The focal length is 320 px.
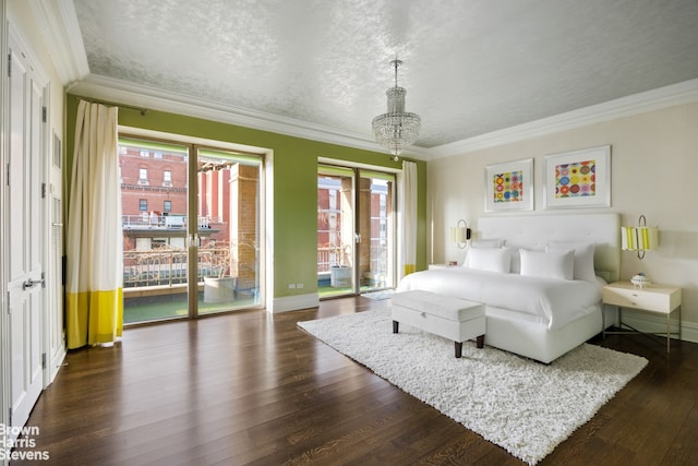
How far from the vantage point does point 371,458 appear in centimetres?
176

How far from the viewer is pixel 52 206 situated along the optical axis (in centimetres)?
285

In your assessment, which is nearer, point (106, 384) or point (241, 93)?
point (106, 384)

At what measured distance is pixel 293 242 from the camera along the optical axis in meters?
4.98

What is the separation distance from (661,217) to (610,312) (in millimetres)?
1240

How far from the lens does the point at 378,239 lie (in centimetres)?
653

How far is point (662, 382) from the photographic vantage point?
2.62 meters

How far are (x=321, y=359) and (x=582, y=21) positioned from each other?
3544mm

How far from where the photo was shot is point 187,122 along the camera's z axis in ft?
13.5

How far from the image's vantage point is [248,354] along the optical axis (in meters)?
3.21

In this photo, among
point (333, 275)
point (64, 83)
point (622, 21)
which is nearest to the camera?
point (622, 21)

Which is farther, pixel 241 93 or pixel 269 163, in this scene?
pixel 269 163

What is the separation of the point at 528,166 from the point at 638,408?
3578 millimetres

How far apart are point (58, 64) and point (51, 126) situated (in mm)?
612

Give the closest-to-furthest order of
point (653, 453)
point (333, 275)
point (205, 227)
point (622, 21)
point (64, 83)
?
point (653, 453) → point (622, 21) → point (64, 83) → point (205, 227) → point (333, 275)

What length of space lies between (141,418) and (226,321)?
2213mm

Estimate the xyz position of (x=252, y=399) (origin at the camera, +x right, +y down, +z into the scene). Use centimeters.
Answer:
(-70, 122, 235)

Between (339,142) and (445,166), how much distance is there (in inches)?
86.2

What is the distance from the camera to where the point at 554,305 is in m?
2.96

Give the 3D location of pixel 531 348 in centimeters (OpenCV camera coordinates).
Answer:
(166, 105, 294)

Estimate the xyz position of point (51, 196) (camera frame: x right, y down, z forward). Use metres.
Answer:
(-2.55, -0.31, 2.77)

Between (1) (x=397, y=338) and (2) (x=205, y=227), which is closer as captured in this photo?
(1) (x=397, y=338)

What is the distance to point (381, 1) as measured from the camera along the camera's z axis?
7.43ft
